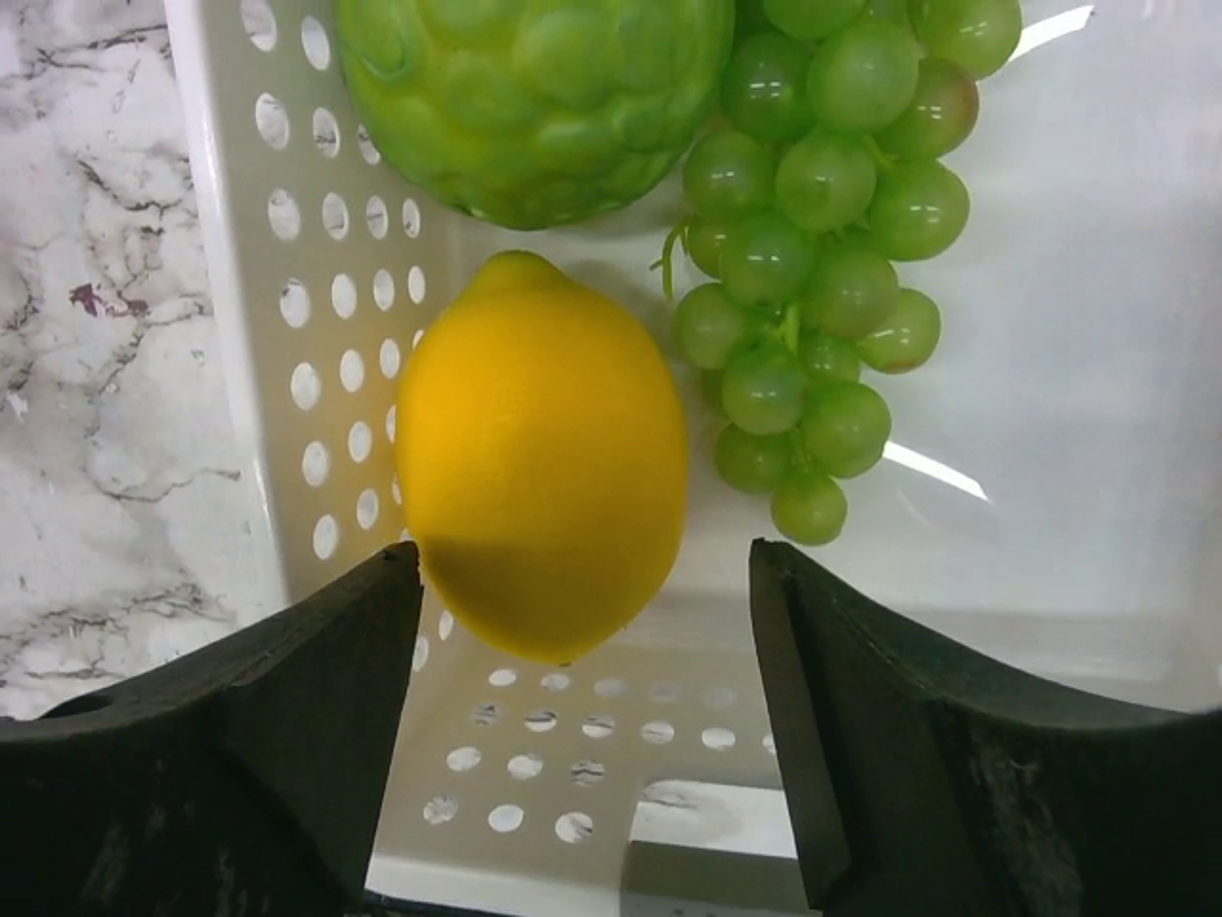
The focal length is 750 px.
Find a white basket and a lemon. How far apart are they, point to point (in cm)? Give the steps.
White basket: pixel (1037, 520), depth ≈ 18.9 cm
Lemon: pixel (541, 440), depth ≈ 13.8 cm
Difference in the image plane ≈ 12.3 cm
Depth difference = 18.9 − 13.8 = 5.1 cm
Distance = √(difference in the image plane² + depth difference²) = √(12.3² + 5.1²) = 13.3 cm
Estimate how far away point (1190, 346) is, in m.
0.172
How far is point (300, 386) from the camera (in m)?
0.136
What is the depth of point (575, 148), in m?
0.125
